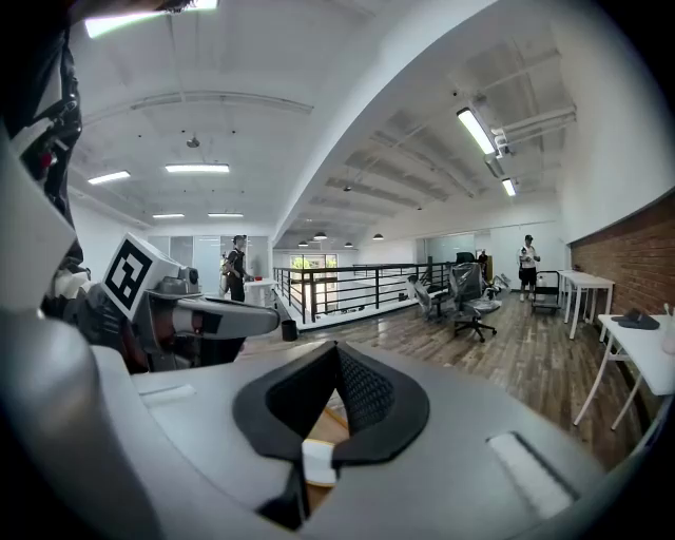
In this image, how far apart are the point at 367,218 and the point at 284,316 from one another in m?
4.51

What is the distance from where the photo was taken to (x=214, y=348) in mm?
161

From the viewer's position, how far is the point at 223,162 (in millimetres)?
3036

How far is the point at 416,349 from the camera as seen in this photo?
170.6cm

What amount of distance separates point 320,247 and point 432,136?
183.64 inches

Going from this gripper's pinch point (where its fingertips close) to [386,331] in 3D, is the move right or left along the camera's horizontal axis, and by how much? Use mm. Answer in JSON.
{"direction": "right", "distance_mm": 767}

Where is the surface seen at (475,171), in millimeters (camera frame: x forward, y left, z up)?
(3070, -3637, 2442)

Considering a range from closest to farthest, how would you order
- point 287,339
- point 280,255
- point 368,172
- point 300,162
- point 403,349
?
point 403,349
point 287,339
point 300,162
point 368,172
point 280,255

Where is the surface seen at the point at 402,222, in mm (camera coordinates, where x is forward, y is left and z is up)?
(5872, -2531, 1628)

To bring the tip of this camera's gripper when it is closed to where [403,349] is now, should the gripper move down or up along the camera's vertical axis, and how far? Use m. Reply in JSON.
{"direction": "down", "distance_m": 1.013}

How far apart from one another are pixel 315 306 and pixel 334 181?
3.57m

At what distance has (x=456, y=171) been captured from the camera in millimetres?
3289

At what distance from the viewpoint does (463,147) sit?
2.35 m

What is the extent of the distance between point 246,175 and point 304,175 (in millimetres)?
2855

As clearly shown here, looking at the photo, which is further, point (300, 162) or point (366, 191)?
point (366, 191)

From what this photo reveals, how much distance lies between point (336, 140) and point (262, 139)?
2.52m

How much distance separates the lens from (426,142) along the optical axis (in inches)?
98.13

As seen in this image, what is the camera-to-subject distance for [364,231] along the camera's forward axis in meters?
5.97

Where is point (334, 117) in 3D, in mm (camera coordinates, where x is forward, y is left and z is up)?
(1286, 28, 1490)

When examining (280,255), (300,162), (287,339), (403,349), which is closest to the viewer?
(403,349)

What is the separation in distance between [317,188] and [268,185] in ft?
10.93

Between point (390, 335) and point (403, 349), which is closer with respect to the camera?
point (403, 349)

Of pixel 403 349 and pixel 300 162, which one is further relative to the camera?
pixel 300 162

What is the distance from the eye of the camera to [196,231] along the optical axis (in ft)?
15.60

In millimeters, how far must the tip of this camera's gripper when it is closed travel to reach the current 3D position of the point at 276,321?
96

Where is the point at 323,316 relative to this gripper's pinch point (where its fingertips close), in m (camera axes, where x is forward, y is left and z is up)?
(2.763, 0.261, -0.941)

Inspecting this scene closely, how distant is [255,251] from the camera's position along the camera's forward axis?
19.069ft
